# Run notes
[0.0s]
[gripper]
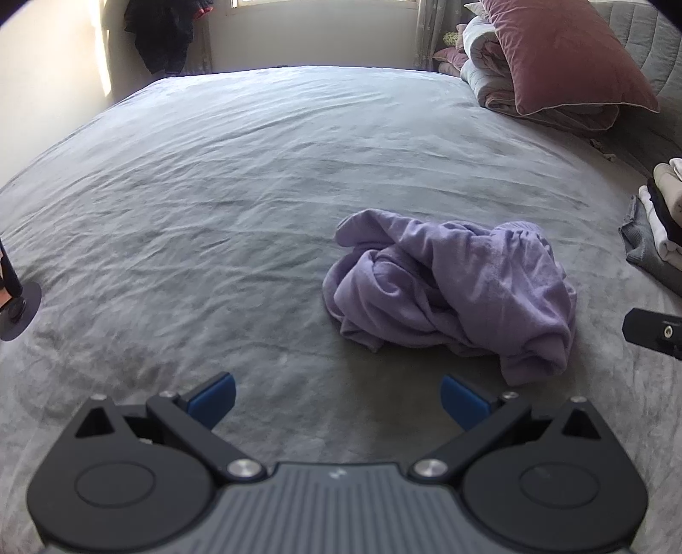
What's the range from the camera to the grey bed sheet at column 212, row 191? 36.1 cm.
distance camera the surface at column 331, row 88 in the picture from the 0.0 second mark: 78.9 cm.
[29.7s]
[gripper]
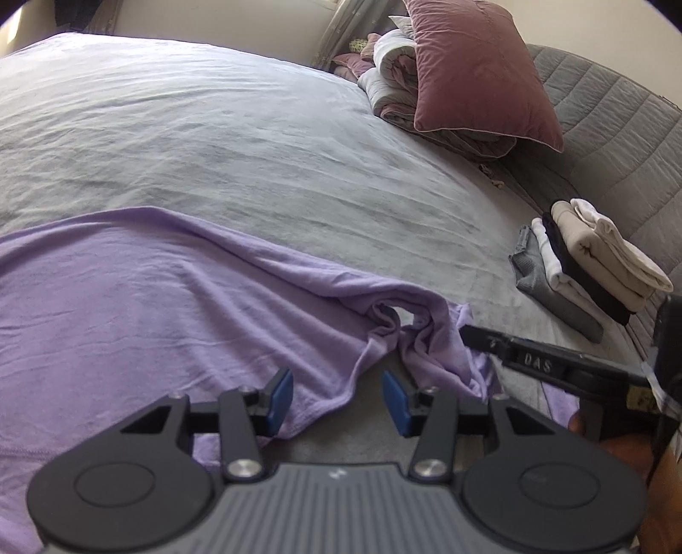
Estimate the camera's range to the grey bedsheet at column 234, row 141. 35.8 cm.
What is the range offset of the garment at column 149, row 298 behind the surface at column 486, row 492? 12.2 cm.
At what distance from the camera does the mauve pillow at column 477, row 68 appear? 59.2 cm.
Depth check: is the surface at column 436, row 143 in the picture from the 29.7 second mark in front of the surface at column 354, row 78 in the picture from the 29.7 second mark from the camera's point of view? Yes.
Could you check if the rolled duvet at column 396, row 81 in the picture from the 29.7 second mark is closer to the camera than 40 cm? No.
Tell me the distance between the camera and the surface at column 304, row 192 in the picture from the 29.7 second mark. 33.1 cm.
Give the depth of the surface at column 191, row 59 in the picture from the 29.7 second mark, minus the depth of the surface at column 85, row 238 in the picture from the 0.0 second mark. 34.8 cm.
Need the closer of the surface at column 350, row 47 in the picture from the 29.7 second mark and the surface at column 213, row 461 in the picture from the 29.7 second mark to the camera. The surface at column 213, row 461 in the picture from the 29.7 second mark.
